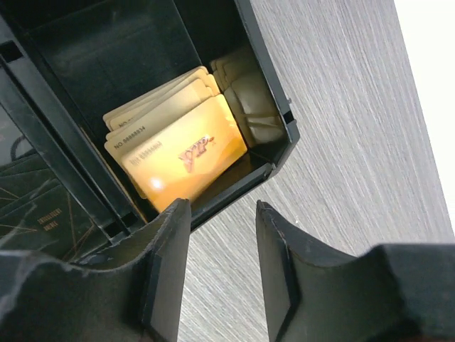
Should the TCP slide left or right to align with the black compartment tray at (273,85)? From what I can see, right.
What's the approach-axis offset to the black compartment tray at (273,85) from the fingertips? Still 6.9 cm.
